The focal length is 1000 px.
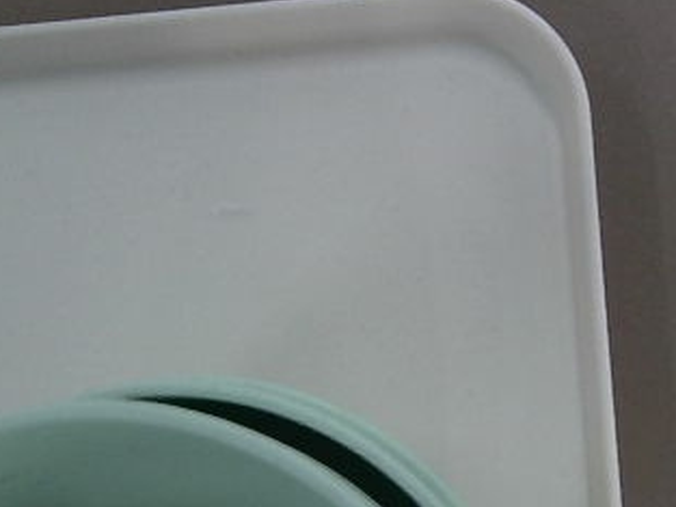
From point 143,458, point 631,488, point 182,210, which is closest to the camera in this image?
point 143,458

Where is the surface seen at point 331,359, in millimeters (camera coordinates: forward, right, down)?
(249, -2, 26)

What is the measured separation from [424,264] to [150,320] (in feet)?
0.233

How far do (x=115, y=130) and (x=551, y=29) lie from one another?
0.113 meters

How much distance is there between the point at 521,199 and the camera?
24.4cm

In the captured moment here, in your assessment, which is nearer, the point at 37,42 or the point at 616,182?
the point at 616,182

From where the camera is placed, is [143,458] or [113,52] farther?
[113,52]

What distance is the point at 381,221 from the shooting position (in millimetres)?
250

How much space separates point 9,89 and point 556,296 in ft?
0.494

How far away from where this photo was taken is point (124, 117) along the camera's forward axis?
0.264 metres

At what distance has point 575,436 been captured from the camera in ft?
0.773

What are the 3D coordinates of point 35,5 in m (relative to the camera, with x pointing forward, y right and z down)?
(0.273, -0.078, -0.065)

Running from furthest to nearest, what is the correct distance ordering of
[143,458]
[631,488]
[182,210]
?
1. [182,210]
2. [631,488]
3. [143,458]

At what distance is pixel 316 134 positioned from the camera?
0.836ft

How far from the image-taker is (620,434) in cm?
23.6

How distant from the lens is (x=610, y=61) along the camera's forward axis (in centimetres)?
24.5

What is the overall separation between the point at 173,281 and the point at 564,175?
102mm

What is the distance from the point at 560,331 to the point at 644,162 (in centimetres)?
4.7

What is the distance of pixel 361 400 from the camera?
246mm

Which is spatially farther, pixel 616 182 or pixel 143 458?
pixel 616 182

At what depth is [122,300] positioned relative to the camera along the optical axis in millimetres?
260

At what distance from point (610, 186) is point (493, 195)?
0.029 metres

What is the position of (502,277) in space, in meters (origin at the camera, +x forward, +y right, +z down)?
(0.243, 0.040, 0.006)
